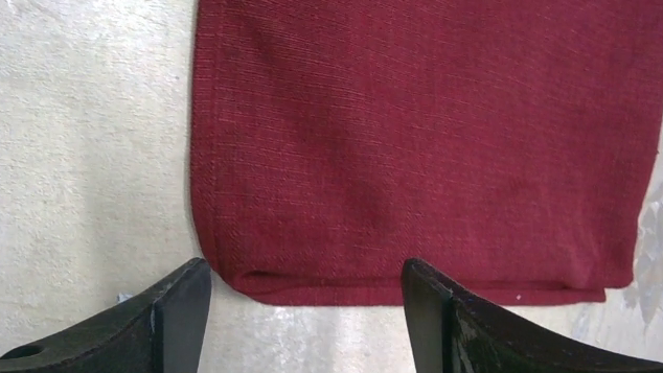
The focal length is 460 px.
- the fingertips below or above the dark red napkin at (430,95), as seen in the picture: below
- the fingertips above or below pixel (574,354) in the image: above
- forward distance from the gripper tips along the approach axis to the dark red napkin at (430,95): 0.084 m
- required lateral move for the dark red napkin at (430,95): right
